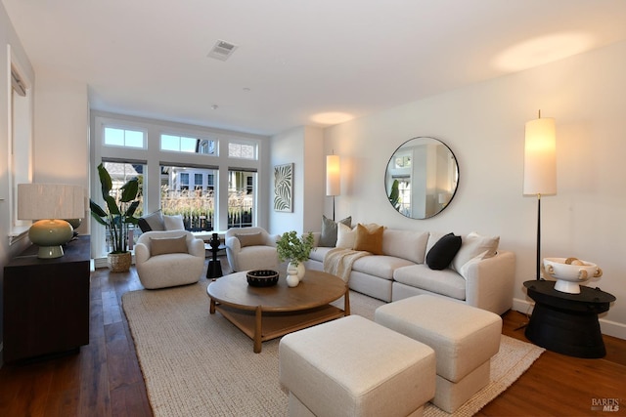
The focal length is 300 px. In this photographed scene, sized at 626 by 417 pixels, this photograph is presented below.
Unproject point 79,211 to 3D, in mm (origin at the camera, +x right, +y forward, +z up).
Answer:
(-1913, 2482, -24)

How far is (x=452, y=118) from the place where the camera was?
4012 millimetres

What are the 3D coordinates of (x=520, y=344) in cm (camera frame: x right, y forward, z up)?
(182, 265, -119)

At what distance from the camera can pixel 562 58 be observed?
3.06 m

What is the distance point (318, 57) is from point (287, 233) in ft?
6.06

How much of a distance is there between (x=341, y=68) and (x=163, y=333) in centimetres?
325

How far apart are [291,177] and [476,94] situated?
11.7ft

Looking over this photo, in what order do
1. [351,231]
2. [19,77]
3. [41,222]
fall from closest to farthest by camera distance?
[41,222], [19,77], [351,231]

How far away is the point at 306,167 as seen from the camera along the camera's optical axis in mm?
5980

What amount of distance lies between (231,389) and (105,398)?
771 millimetres

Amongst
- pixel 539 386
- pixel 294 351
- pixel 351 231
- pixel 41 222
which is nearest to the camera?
pixel 294 351

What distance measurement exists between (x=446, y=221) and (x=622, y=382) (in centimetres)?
225

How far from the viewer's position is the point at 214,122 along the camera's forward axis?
5.84m

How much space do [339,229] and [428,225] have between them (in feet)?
4.29

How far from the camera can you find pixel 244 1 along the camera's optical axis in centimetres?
226

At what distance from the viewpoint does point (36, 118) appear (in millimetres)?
3617

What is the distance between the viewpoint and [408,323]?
1940 mm

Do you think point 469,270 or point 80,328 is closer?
point 80,328

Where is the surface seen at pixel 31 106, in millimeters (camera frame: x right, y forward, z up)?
(-3273, 3523, 1184)

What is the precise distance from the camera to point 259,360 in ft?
7.66

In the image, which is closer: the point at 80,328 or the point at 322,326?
the point at 322,326

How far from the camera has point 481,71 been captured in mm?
3395

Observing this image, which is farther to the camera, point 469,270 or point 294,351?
point 469,270
